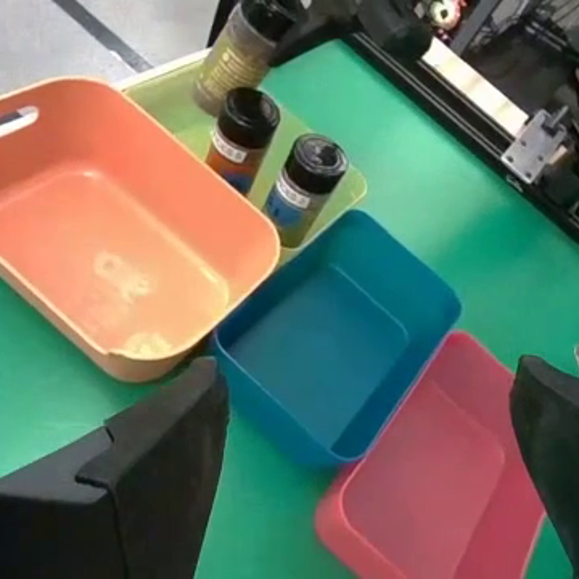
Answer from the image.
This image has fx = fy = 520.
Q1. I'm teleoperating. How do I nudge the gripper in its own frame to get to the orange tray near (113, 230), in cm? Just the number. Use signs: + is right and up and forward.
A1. (-17.4, -3.6, 30.6)

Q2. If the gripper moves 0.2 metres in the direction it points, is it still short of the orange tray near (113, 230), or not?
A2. yes

